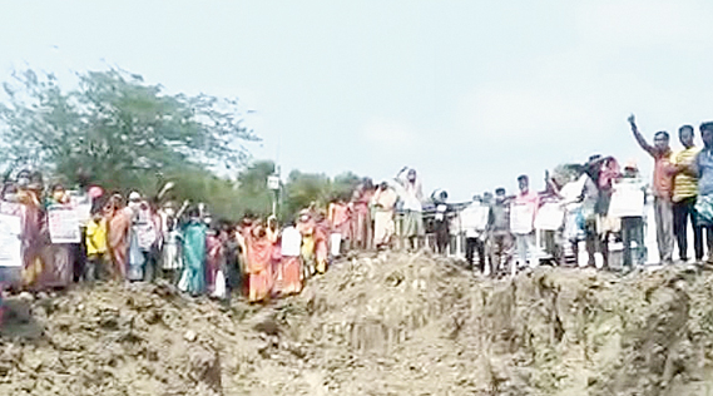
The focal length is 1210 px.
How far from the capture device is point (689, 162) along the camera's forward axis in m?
10.8

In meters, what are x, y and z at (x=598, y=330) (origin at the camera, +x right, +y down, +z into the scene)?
(2.21, 1.21, 11.05)

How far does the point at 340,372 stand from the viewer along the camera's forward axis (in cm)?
1396

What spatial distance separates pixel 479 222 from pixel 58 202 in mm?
5991

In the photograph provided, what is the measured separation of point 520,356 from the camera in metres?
11.9

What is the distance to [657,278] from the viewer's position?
10.7 metres

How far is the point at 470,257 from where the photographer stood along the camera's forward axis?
54.3 ft

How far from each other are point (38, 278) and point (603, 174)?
6.07 meters

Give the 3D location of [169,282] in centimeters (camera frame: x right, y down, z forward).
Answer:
(-228, 103, 1476)

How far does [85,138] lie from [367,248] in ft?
48.8

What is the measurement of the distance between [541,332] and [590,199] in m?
2.02

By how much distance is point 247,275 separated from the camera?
641 inches

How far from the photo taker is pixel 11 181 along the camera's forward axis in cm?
1289

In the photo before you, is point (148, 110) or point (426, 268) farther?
point (148, 110)

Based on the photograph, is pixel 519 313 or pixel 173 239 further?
pixel 173 239

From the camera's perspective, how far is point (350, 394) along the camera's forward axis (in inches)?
518

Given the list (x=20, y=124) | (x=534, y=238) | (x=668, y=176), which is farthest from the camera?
(x=20, y=124)

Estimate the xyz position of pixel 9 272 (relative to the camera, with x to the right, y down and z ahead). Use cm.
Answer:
(-321, 69, 1122)

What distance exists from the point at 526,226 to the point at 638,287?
12.1 feet

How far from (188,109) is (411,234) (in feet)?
55.4

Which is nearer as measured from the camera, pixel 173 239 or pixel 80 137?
pixel 173 239

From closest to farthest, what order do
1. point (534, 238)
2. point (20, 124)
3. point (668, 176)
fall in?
point (668, 176) < point (534, 238) < point (20, 124)

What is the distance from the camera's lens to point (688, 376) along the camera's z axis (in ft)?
32.8
